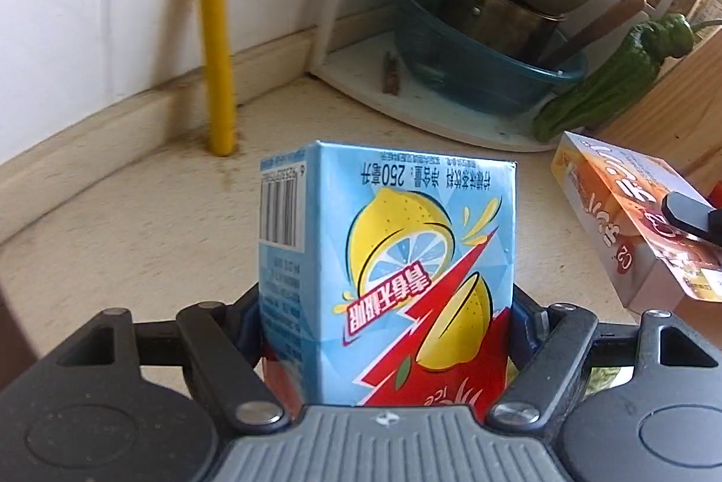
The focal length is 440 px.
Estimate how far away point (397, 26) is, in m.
0.419
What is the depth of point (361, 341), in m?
0.090
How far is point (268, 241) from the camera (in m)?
0.104
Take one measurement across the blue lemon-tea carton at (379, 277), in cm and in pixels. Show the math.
Real size ≈ 6.5 cm
Edges: (260, 275), (512, 281)
Size in the image = √((512 - 260)² + (281 - 275)²) = 252 px
